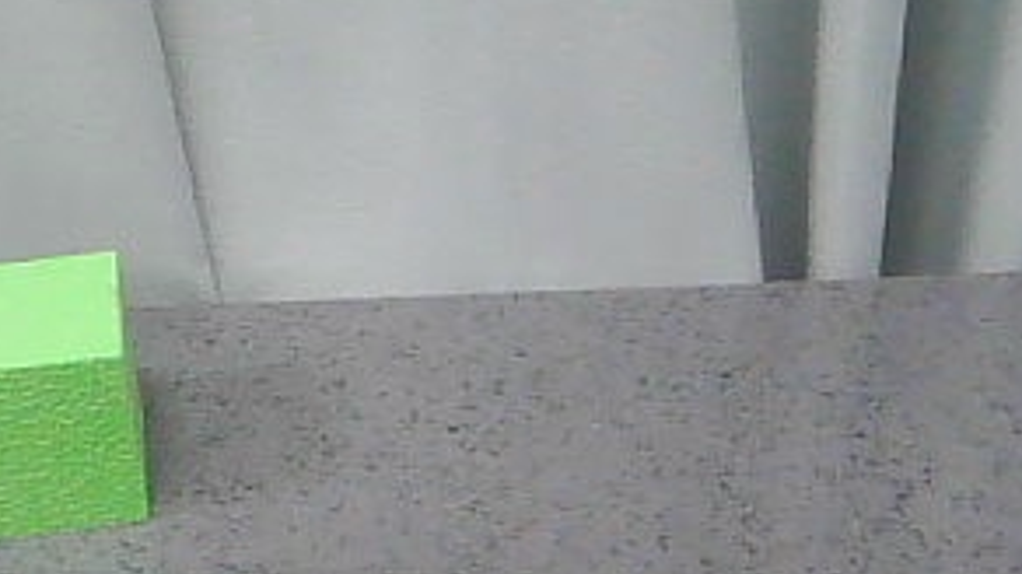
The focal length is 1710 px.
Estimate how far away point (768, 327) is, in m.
0.589
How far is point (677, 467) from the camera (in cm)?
52.9
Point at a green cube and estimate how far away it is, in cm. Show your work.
Position in the image: (26, 379)
Opposite edges: (9, 262), (41, 530)
Size in the image = sqrt((41 - 9)^2 + (530 - 262)^2) = 270 px
Actual size: about 8.2 cm
Distance = focal length * actual size / size in the image = 1710 * 8.2 / 270 = 51.9 cm
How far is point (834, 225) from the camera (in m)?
0.611
